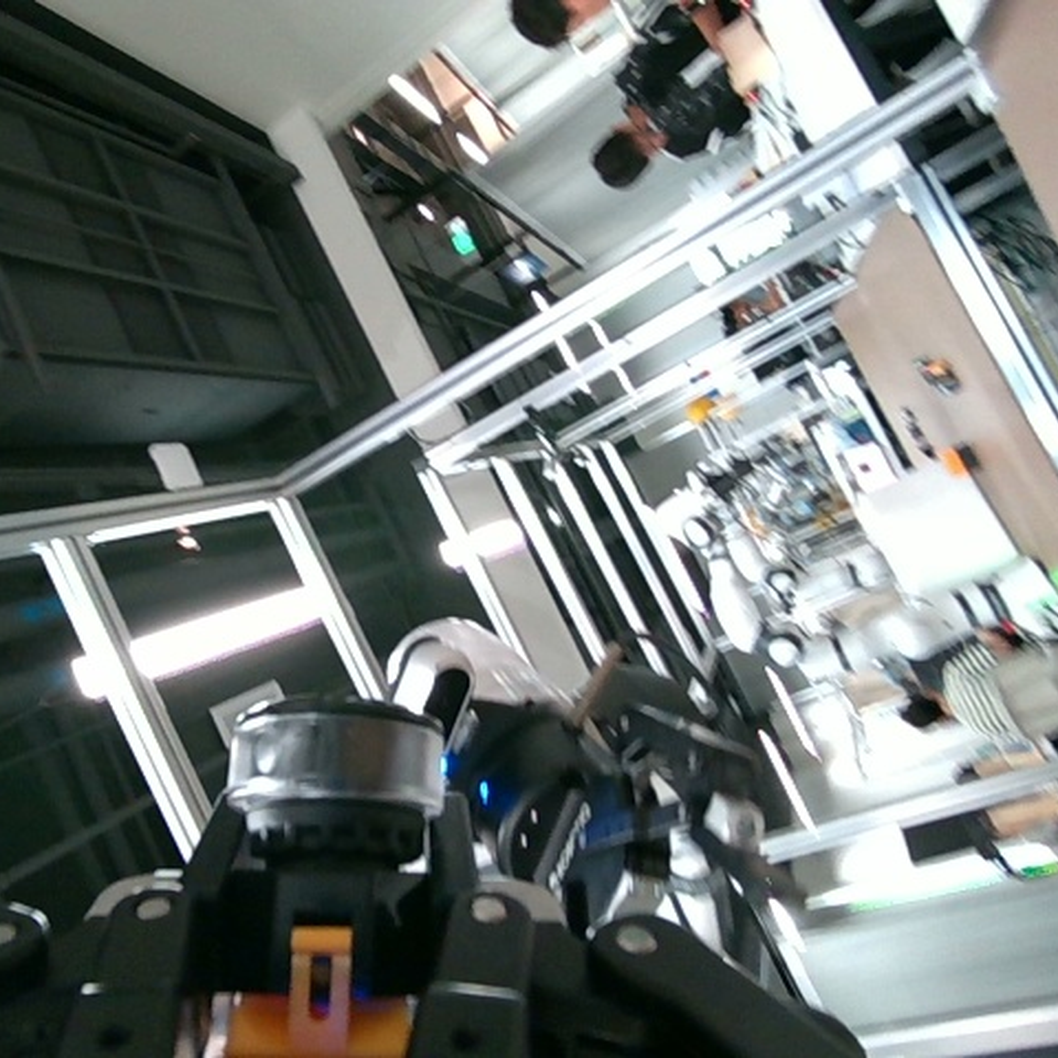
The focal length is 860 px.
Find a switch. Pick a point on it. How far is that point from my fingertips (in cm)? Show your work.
Where the fingertips would meet: at (348, 843), depth ≈ 16.4 cm
Switch: at (329, 827), depth ≈ 13.5 cm
Ahead = object depth - fingertip depth = 13.5 - 16.4 = -2.9 cm
Right of the fingertips ≈ -0.1 cm
Down from the fingertips ≈ -1.3 cm
Total distance = √(ahead² + right² + down²) = √((-2.9)² + (-0.1)² + (-1.3)²) = 3.2 cm
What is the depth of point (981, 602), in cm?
233.5
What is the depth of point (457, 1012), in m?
0.09
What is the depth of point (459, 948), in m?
0.11
